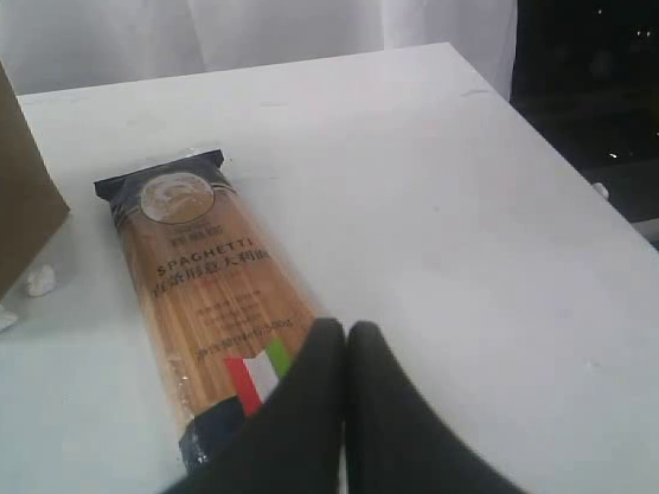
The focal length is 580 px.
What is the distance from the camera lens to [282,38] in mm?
779

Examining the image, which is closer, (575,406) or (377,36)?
(575,406)

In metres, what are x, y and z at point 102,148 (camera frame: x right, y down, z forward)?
(-0.214, -0.093, 0.555)

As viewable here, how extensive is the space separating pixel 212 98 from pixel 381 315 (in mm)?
374

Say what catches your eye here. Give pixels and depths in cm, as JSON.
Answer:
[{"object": "long spaghetti packet", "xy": [210, 293], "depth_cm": 34.2}]

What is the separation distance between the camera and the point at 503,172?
470 millimetres

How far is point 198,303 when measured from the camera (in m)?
0.336

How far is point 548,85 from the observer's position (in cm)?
223.5

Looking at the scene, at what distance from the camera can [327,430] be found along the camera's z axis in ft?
0.262

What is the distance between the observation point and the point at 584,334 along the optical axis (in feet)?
1.086

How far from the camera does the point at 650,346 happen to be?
1.054 feet

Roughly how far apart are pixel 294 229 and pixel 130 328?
0.131 meters

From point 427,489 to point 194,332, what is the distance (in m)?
0.269

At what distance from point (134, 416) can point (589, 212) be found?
1.073 ft

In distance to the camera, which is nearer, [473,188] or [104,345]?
[104,345]

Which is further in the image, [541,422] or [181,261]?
[181,261]

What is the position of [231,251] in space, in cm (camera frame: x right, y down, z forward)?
(-6.1, 0.3, 36.9)

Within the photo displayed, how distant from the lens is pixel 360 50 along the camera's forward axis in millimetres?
809
